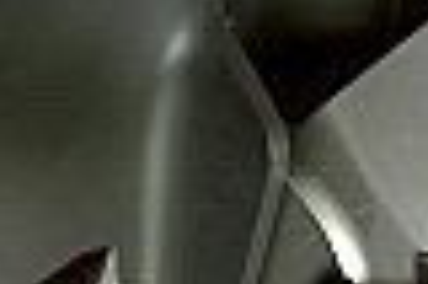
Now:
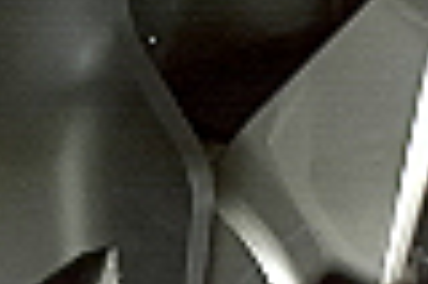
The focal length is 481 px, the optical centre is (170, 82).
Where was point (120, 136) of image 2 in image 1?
[206, 106]
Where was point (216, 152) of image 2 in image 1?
[290, 130]
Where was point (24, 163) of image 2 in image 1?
[119, 123]
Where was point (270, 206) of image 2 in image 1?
[341, 182]
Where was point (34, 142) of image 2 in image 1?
[130, 104]
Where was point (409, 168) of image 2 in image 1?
out of view
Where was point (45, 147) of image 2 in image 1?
[139, 110]
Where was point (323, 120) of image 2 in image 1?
[402, 105]
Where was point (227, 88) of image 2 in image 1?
[288, 77]
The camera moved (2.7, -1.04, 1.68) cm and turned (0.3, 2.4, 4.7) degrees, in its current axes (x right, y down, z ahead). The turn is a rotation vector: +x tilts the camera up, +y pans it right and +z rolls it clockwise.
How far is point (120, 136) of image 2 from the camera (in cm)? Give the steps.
In image 1: (206, 106)
Lens distortion: small
Without the rotation = (206, 106) rotated by (-0.3, -2.4, -4.7) degrees = (188, 106)
Shift in x = 188 − 120 = 68 px
Pixels from centre = 188 − 170 = 18 px
Depth = (focal length × move right − pixels from centre × move ahead) ÷ shift = (481 × 2.7 − 18 × 1.68) ÷ 68 = (1298.7 − 30.24) ÷ 68 = 1268.46 ÷ 68 = 18.7 cm
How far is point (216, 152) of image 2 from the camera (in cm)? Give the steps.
In image 1: (290, 130)
Lens distortion: small
Without the rotation = (290, 130) rotated by (-0.3, -2.4, -4.7) degrees = (272, 123)
Shift in x = 272 − 216 = 56 px
Pixels from centre = 272 − 170 = 102 px
Depth = (focal length × move right − pixels from centre × move ahead) ÷ shift = (481 × 2.7 − 102 × 1.68) ÷ 56 = (1298.7 − 171.36) ÷ 56 = 1127.34 ÷ 56 = 20.1 cm
